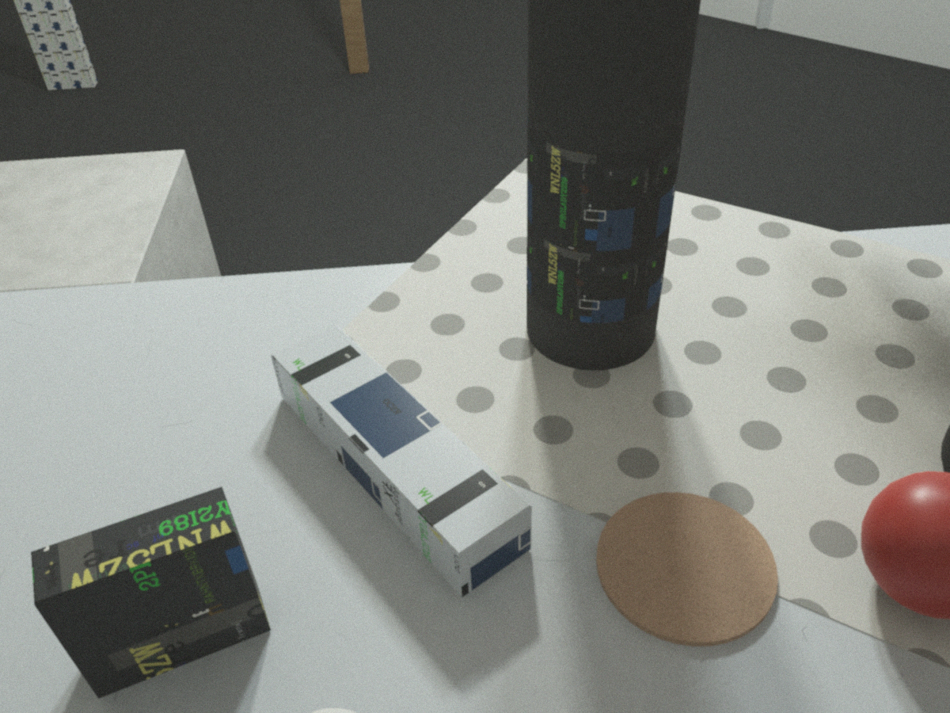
**Question:** which is nearer, the spot at (810, 134) or the coaster located at (686, 569)
**Answer:** coaster located at (686, 569)

**Question:** Tell me which of the spot at (120, 630) and the box located at (405, 459) is more distant from the lens.
**Answer:** box located at (405, 459)

**Question:** How far into the scene is the spot at (112, 550), counting from the camera? Measure in cm.
**Answer:** 36

